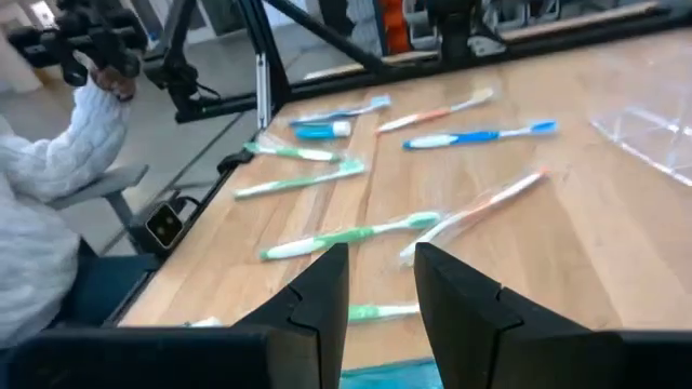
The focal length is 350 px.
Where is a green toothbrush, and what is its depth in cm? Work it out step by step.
Pixel: (418, 220)
Edge pixels: (260, 254), (441, 216)
Apparent size = √((441 − 260)² + (254 − 216)²) = 185 px
Real size ≈ 18.5 cm
Distance = focal length × real size / apparent size = 350 × 18.5 / 185 = 35.0 cm
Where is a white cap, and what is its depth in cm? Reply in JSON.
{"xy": [340, 125], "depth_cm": 54.1}
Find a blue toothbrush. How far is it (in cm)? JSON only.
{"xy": [542, 128], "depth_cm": 41.0}
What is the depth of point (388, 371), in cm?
23.5
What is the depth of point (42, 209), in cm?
68.6
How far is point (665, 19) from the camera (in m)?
0.558
